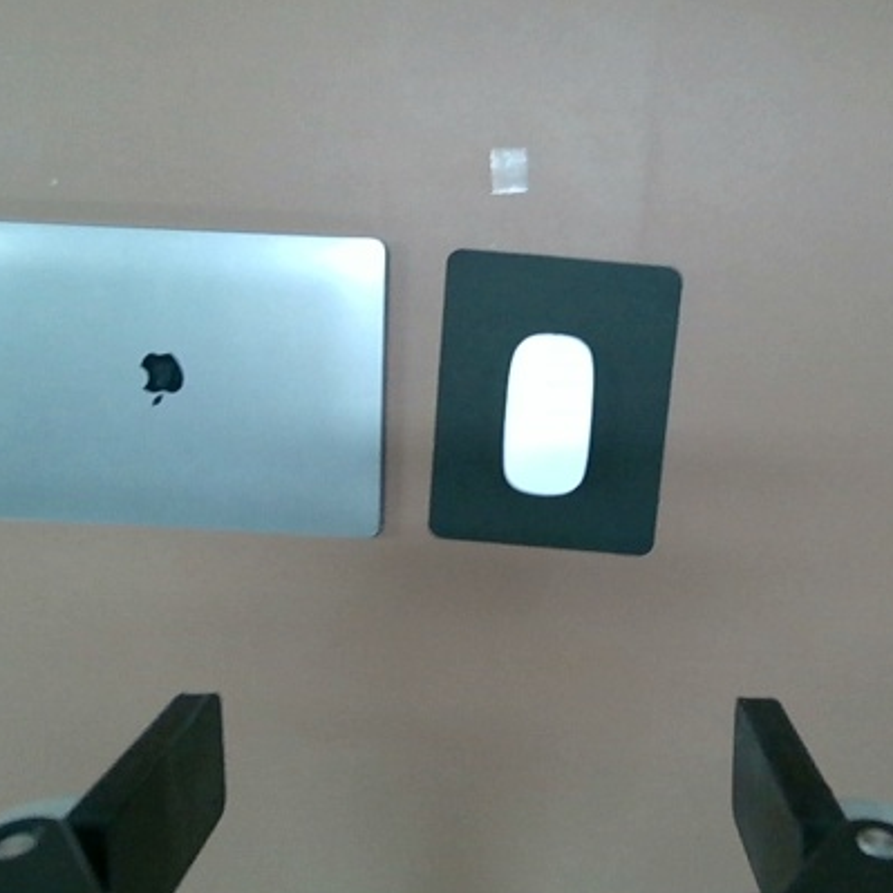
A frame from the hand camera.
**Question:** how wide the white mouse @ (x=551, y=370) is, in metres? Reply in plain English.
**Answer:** The estimated width of the white mouse @ (x=551, y=370) is 0.060 metres.

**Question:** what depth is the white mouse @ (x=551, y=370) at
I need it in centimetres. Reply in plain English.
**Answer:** Relative to the camera, the white mouse @ (x=551, y=370) sits at a depth of 60.9 centimetres.

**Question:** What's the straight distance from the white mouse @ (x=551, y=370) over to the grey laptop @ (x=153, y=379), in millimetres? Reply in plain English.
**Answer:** The vector from the white mouse @ (x=551, y=370) to the grey laptop @ (x=153, y=379) has a length of 279 millimetres.

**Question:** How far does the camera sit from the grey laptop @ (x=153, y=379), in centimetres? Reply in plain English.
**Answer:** Along the camera's viewing axis, the grey laptop @ (x=153, y=379) is 60.6 centimetres out.

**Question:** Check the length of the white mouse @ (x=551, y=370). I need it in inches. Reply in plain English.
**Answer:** In real life, the white mouse @ (x=551, y=370) is about 4.5 inches long.

